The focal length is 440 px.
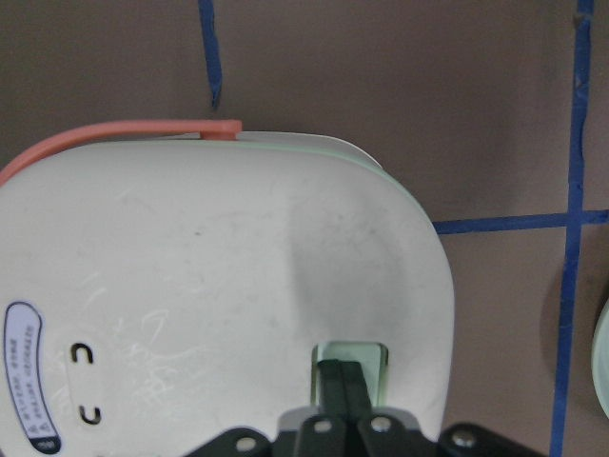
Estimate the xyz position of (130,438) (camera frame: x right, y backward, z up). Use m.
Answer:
(-0.066, -0.160, -0.078)

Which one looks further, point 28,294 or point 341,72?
point 341,72

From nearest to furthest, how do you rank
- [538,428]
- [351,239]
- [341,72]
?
[351,239]
[341,72]
[538,428]

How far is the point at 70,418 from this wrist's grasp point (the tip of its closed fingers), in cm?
9.9

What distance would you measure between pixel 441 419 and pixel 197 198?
11.9 centimetres

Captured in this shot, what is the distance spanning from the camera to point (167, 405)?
0.15 m

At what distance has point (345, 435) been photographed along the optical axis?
0.368 feet

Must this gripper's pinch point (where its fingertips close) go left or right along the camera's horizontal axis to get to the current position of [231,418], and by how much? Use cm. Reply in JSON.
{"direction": "left", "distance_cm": 3.8}

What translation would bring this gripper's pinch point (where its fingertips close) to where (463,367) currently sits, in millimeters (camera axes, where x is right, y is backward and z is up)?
(111, -190, -53)

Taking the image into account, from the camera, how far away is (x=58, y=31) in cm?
30.3

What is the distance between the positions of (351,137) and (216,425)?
21.1cm

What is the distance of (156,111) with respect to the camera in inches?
12.31

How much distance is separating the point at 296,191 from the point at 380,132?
182 millimetres

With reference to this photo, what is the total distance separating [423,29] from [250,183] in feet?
0.68

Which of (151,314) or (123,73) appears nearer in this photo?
(151,314)

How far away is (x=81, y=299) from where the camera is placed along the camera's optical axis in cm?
14.8

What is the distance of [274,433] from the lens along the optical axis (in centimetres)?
15.6

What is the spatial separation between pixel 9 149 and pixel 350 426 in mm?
334

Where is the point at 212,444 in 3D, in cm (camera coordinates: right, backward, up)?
(-2.4, -10.6, -5.3)

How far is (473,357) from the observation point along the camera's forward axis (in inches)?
13.63

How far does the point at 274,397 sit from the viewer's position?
0.498ft

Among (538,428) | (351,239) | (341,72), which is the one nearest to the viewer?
(351,239)

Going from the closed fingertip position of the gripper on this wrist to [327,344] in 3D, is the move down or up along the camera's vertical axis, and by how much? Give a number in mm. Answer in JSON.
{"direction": "up", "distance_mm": 21}

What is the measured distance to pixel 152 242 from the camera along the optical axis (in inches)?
5.61

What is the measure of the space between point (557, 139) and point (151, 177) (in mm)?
272

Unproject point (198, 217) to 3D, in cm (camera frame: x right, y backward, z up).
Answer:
(-3.6, -14.1, 0.3)
